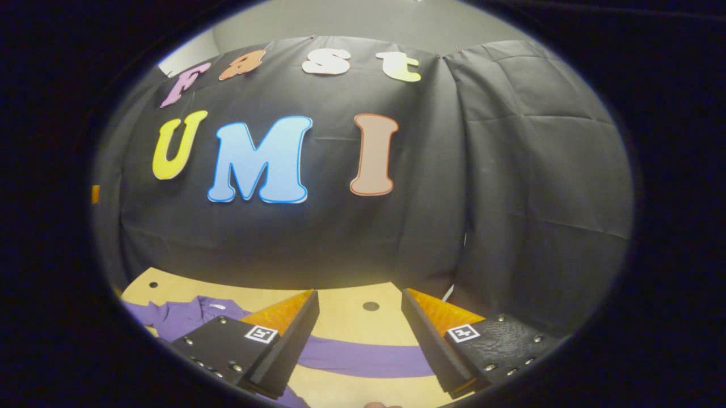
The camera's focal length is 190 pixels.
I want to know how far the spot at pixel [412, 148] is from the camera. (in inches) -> Roughly 24.2 in
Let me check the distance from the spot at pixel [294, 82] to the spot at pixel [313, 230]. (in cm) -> Roughly 61.1 cm
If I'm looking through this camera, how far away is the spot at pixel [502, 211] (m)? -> Roughly 0.486 m
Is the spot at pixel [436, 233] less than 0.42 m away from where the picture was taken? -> No
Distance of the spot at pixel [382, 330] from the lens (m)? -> Roughly 0.383 m
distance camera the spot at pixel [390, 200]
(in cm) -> Roughly 62.8 cm
